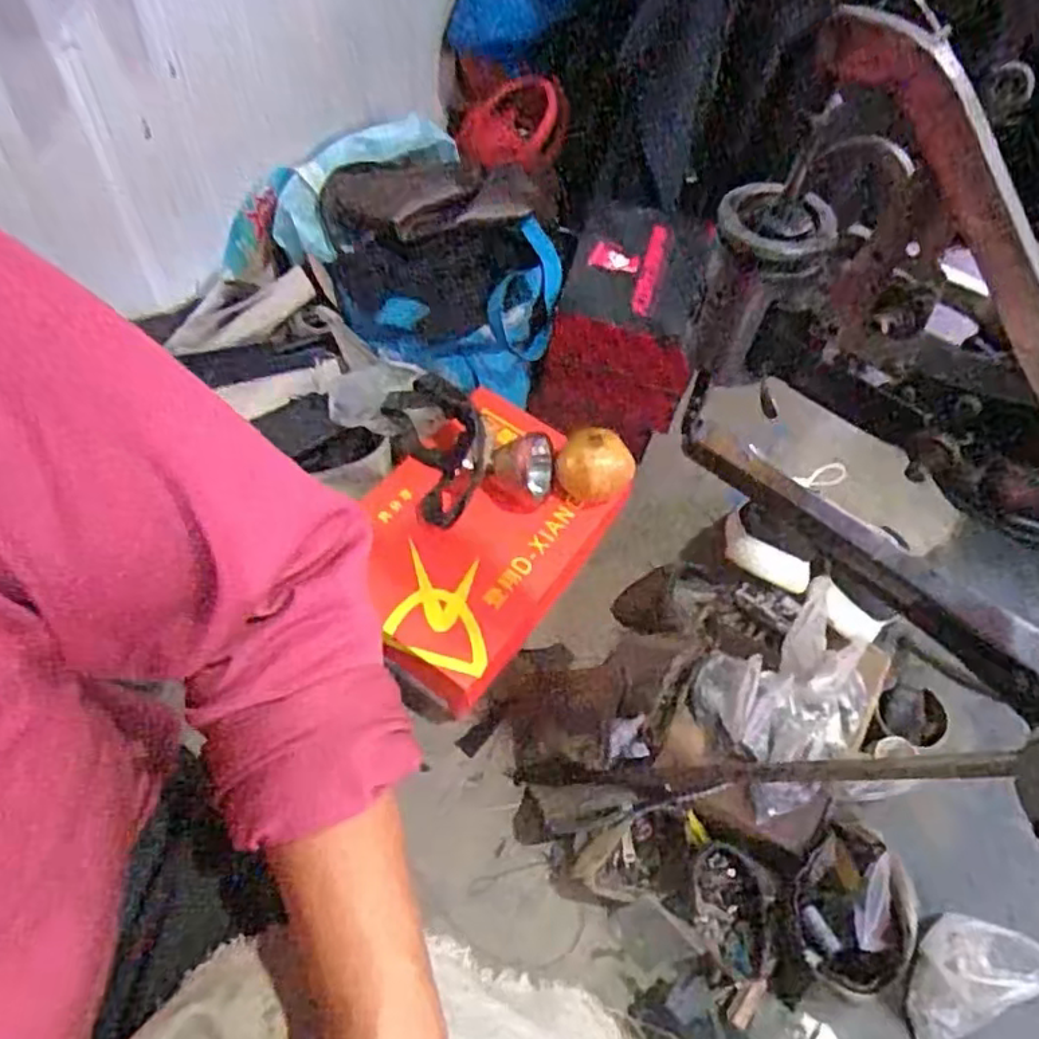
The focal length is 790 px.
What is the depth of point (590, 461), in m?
0.796
